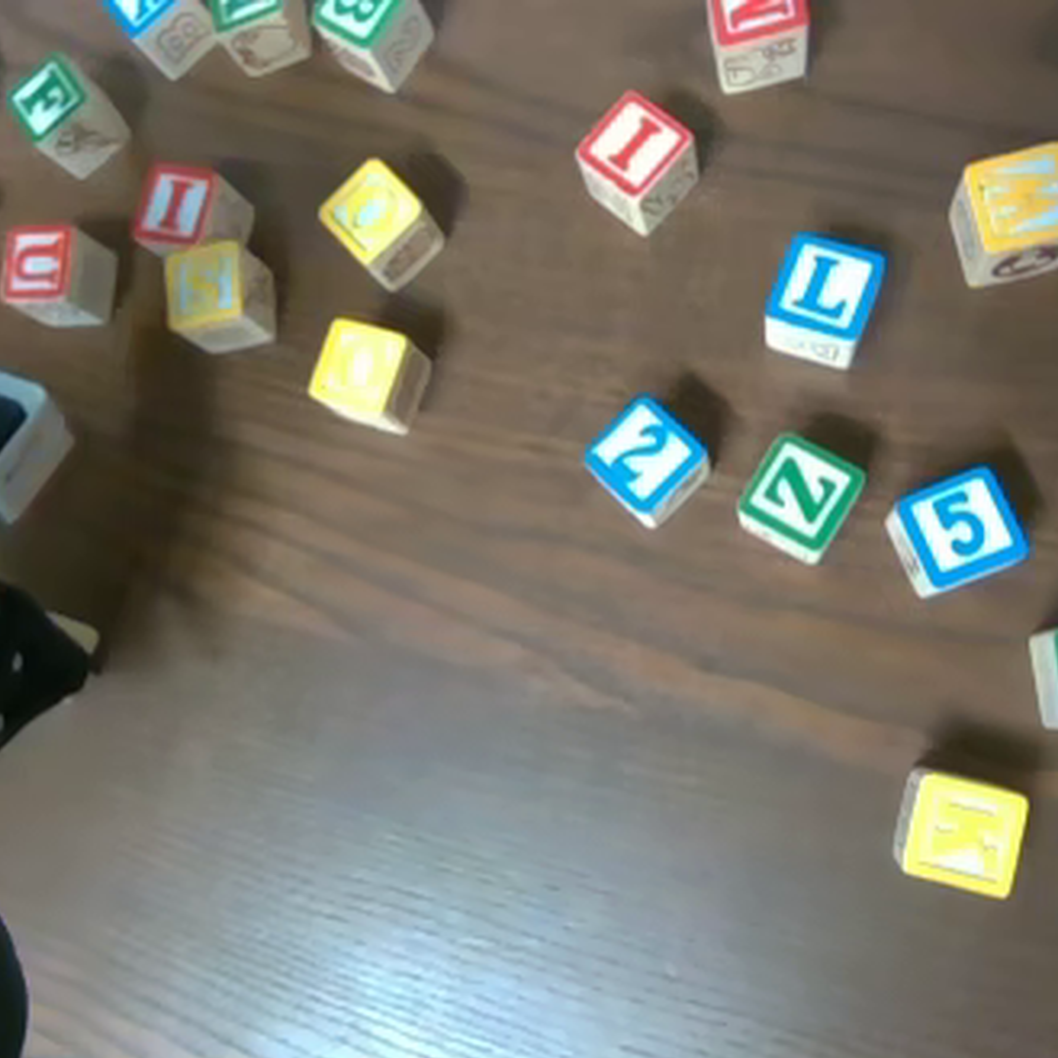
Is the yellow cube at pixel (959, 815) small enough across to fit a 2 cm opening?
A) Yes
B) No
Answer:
B
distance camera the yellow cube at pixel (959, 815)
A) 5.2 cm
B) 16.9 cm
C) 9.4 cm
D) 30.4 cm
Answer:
D
